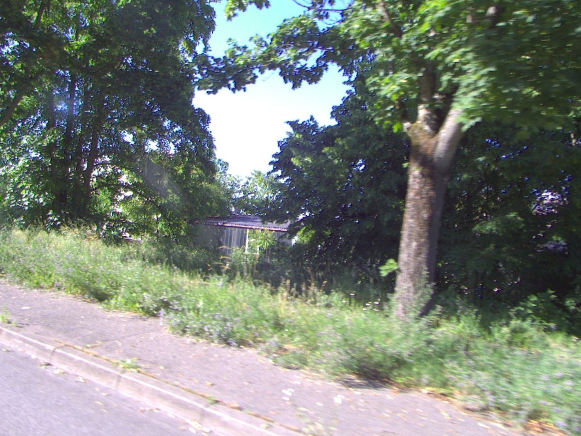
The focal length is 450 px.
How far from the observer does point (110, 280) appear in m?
6.97

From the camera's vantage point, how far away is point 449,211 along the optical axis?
48.9 ft

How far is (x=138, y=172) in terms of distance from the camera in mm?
17063

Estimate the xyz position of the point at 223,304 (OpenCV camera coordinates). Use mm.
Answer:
(-938, 1153, 6160)

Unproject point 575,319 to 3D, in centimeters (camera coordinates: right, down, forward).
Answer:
(666, 229, 1099)

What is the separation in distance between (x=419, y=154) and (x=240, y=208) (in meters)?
41.6

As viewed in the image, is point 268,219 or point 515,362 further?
point 268,219

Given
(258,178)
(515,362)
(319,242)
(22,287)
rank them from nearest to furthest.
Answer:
(515,362) < (22,287) < (319,242) < (258,178)

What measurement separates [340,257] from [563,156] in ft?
20.9

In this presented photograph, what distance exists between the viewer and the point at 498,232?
10.5 m

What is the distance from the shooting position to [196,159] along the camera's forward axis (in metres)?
19.4

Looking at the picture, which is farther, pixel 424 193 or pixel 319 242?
pixel 319 242

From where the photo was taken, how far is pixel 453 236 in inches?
508

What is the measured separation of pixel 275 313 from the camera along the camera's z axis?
589cm

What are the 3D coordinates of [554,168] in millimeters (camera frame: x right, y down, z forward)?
(5697, -1026, 10271)

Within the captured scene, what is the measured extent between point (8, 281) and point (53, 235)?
8.11 m

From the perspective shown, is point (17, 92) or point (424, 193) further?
point (17, 92)

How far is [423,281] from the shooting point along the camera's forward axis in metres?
5.90

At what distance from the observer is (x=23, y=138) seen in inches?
615

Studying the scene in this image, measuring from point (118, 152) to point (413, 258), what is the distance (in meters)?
14.4

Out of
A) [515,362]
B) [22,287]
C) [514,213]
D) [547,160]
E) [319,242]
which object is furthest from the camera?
[319,242]

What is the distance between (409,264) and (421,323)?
101cm

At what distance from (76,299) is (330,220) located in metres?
8.84
